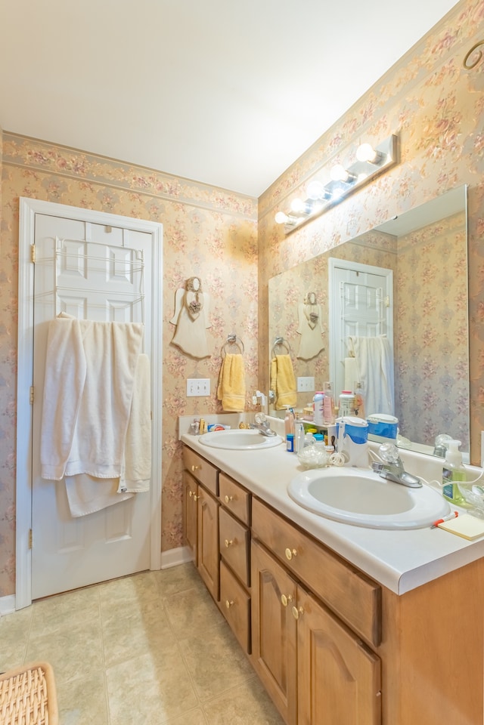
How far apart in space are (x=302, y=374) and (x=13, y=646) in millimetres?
1843

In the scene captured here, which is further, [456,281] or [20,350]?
[20,350]

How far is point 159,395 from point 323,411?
97 cm

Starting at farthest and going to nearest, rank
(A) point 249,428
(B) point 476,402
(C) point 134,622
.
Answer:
(A) point 249,428 > (C) point 134,622 > (B) point 476,402

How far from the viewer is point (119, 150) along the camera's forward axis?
1784 millimetres

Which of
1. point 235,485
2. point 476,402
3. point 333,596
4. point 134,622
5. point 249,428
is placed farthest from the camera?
point 249,428

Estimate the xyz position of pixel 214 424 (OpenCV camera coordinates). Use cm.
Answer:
(-18, 40, 208)

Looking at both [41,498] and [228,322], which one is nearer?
[41,498]

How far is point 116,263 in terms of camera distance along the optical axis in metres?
1.85

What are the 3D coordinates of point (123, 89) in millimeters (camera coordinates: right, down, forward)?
(-515, -1190, 1395)

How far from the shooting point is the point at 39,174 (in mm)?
1697

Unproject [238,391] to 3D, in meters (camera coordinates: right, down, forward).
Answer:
(-0.02, 0.19, 2.09)

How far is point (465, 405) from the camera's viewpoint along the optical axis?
1.04 m

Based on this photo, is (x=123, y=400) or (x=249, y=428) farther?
(x=249, y=428)

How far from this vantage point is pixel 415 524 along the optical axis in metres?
0.77

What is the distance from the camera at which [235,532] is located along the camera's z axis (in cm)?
129

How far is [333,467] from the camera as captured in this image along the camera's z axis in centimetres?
124

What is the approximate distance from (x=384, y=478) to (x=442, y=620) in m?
0.42

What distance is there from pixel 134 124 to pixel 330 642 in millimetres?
2173

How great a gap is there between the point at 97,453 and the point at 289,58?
1.99 m

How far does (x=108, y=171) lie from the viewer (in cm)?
185

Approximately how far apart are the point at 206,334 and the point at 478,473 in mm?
1543

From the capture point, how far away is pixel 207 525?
159cm
